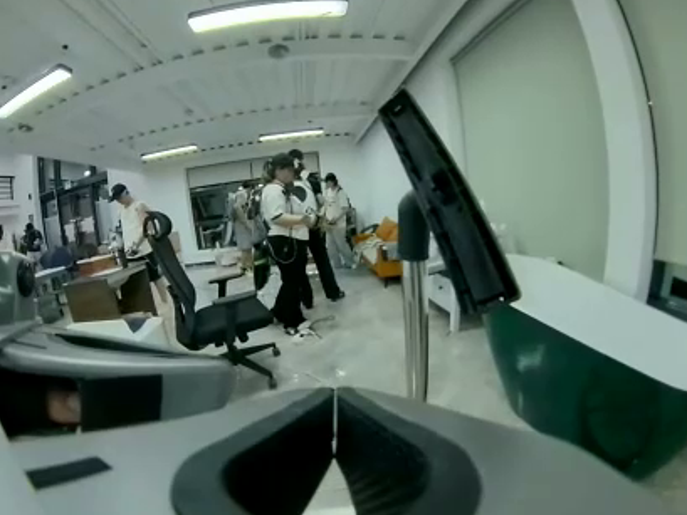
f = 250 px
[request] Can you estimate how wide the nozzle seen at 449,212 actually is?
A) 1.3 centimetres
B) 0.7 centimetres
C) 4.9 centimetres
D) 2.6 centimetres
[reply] C
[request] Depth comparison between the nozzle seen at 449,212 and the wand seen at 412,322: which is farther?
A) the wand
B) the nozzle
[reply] A
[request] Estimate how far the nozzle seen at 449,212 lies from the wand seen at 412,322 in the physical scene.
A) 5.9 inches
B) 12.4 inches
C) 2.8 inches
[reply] A
